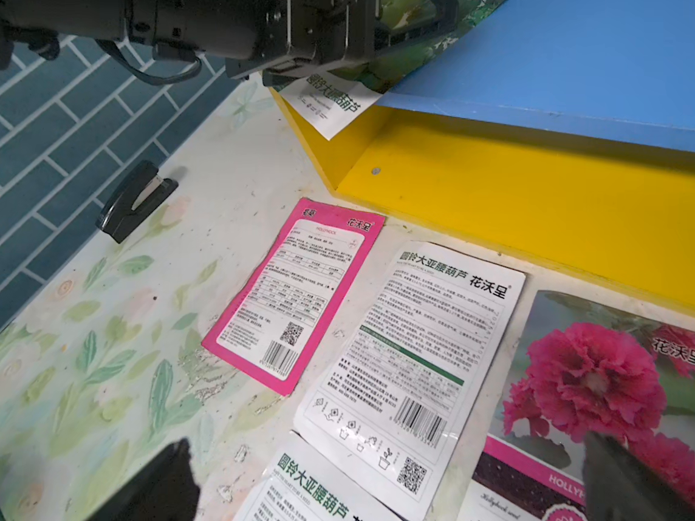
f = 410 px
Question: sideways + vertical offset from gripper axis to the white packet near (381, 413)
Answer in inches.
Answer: 0.1 inches to the right, 6.1 inches down

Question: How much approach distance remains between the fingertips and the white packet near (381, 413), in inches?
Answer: 5.5 inches

